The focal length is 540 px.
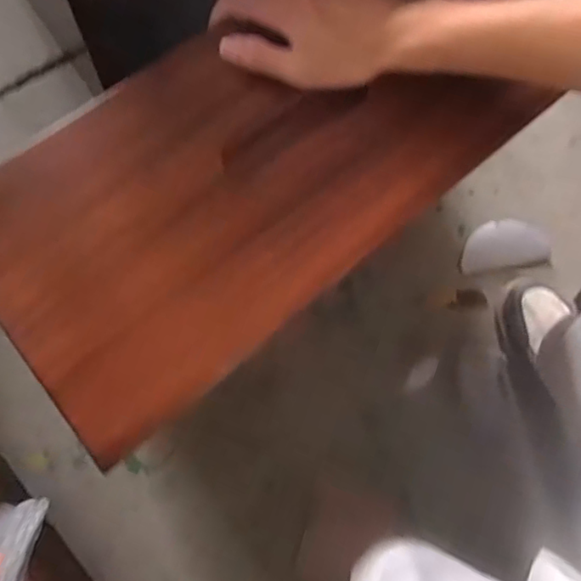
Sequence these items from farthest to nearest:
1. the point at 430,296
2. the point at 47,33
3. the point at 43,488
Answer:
the point at 47,33 > the point at 430,296 > the point at 43,488

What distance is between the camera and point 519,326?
0.65 m

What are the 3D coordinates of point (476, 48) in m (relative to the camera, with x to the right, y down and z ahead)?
(0.117, -0.154, 0.336)

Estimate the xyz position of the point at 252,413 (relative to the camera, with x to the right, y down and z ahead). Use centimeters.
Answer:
(-4.5, 13.8, 63.0)

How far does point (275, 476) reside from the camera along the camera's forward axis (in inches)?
24.21

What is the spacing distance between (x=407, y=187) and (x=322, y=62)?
4.09 inches

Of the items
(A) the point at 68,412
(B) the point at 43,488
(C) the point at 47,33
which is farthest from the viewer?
(C) the point at 47,33

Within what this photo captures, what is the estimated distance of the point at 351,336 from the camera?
67.2cm

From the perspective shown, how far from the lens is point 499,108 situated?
15.10 inches

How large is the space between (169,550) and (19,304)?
38.5 cm

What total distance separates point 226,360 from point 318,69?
0.21 m

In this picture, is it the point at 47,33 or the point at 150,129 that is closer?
the point at 150,129

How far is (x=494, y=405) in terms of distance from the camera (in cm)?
62.4

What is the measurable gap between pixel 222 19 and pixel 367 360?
16.65 inches

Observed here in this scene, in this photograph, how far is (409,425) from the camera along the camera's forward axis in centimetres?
62.8

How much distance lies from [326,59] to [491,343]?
42.5 cm

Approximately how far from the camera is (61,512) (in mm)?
587

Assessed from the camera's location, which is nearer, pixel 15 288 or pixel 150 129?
pixel 15 288

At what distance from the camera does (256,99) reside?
1.208 ft

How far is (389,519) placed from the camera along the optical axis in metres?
0.59

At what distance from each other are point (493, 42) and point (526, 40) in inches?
0.71

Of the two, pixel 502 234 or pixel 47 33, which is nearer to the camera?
pixel 502 234

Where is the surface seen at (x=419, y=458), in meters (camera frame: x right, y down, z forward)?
(0.137, 0.178, 0.612)
